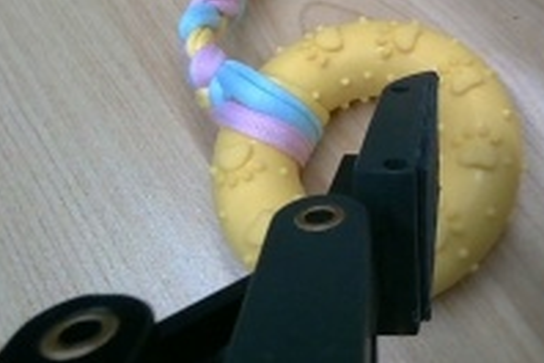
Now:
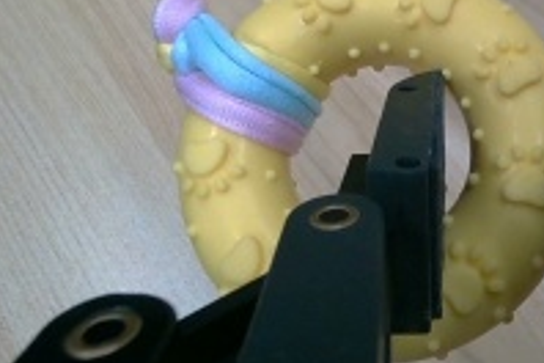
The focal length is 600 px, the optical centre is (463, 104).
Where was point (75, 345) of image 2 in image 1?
on the gripper
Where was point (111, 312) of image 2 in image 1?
on the gripper
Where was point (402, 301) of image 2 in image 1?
on the gripper
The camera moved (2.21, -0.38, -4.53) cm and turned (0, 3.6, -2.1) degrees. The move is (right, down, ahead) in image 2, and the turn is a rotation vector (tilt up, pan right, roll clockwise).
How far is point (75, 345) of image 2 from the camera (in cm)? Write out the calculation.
Same point in image 1: it moves with the camera, so can't triangulate
Estimated depth ≈ 5.5 cm
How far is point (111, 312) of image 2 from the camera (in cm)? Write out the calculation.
Same point in image 1: it moves with the camera, so can't triangulate
Estimated depth ≈ 5.9 cm
